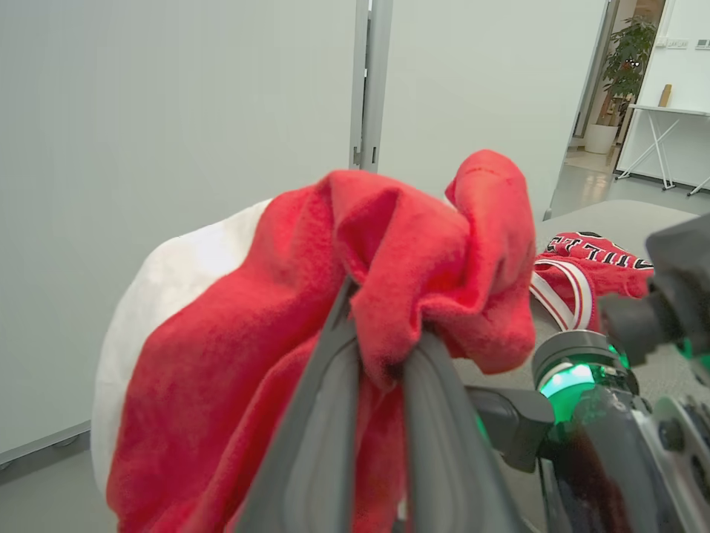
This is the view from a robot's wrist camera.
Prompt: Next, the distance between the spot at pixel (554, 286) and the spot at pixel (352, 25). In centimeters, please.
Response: 55.6

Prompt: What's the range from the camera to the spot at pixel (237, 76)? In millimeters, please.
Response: 549

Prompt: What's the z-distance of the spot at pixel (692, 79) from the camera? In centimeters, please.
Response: 295.1

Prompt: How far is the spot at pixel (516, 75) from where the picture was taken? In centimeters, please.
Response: 96.3

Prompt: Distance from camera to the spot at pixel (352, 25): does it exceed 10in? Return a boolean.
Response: true

